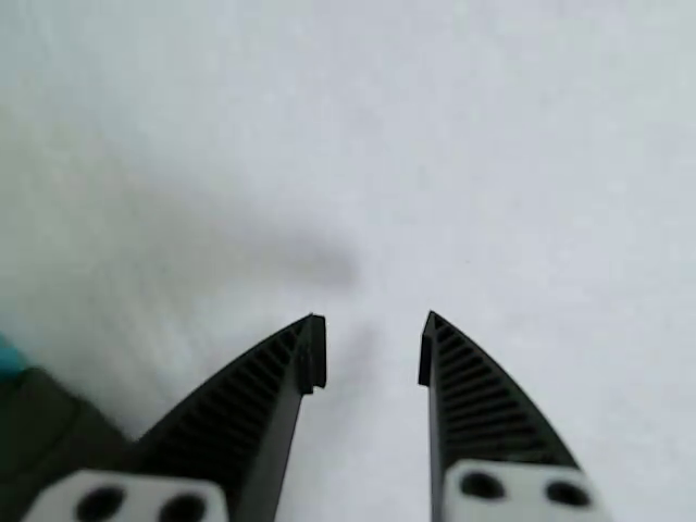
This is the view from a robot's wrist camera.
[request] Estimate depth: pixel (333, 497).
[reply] 17.4 centimetres
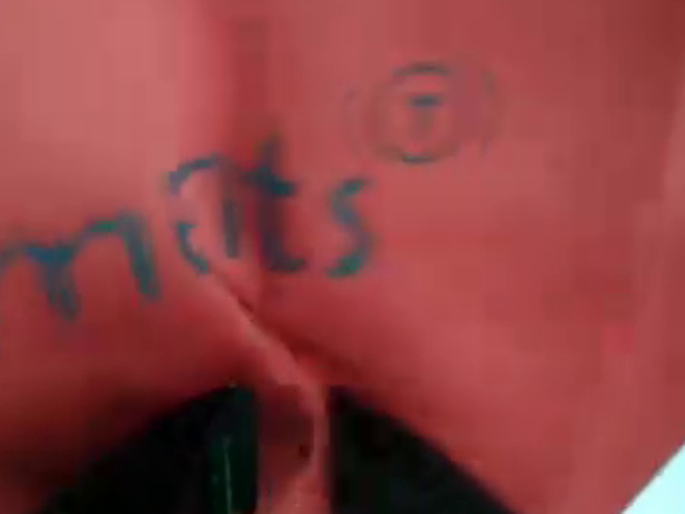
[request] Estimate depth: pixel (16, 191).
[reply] 11.9 centimetres
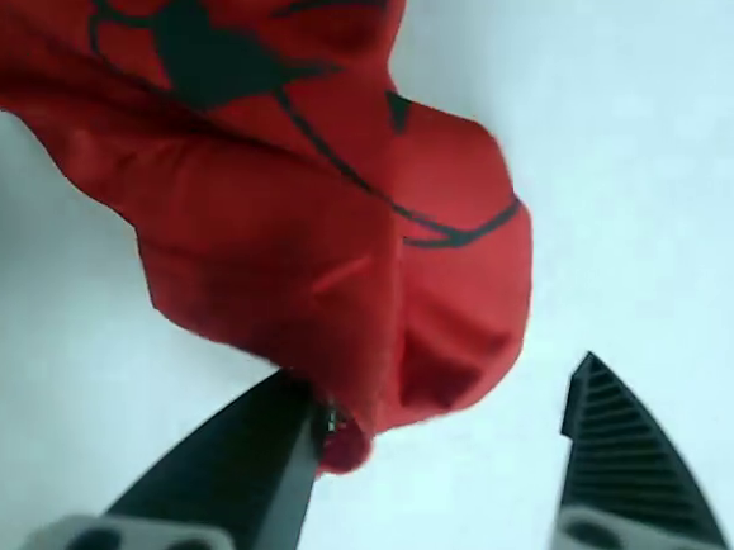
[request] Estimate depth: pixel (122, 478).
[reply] 23.2 centimetres
